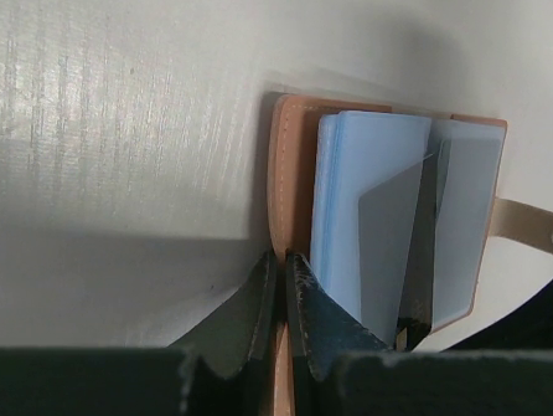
point [168, 240] depth estimate ... 13 cm
point [291, 34] depth estimate ... 14 cm
point [67, 261] depth estimate ... 11 cm
point [366, 117] depth estimate ... 15 cm
point [150, 126] depth estimate ... 12 cm
point [445, 78] depth estimate ... 20 cm
